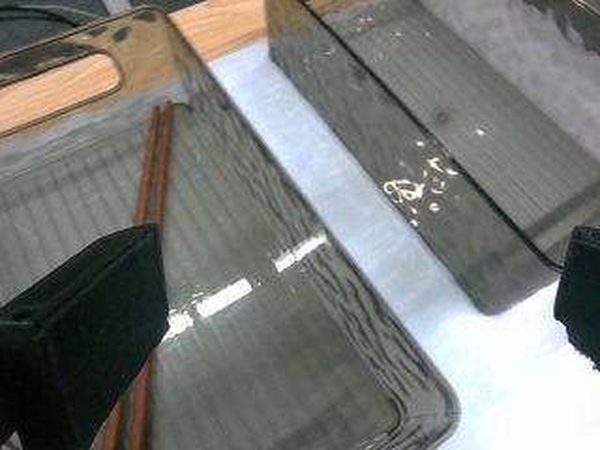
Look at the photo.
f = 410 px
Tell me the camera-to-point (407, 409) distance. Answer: 195 millimetres
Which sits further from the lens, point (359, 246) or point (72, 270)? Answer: point (359, 246)
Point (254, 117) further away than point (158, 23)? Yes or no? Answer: yes
